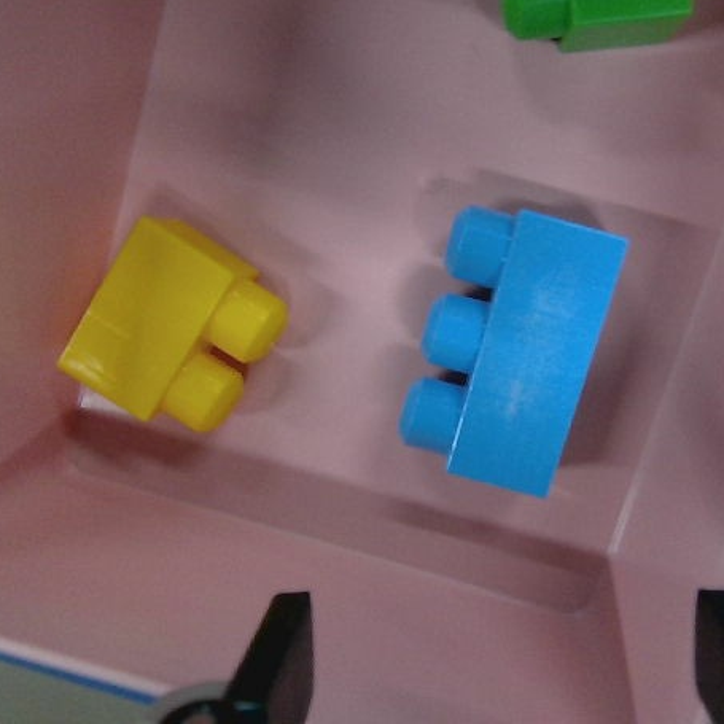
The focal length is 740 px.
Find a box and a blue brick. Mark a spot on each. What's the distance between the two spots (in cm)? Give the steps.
Box: pixel (314, 112), depth ≈ 27.3 cm
Blue brick: pixel (522, 346), depth ≈ 25.2 cm
Offset in the image plane ≈ 11.5 cm
Depth offset = 27.3 - 25.2 = 2.1 cm
Straight-line distance = √(offset in the image plane² + depth offset²) = √(11.5² + 2.1²) = 11.7 cm
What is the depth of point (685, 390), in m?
0.280
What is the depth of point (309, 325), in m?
0.285
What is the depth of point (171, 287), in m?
0.252
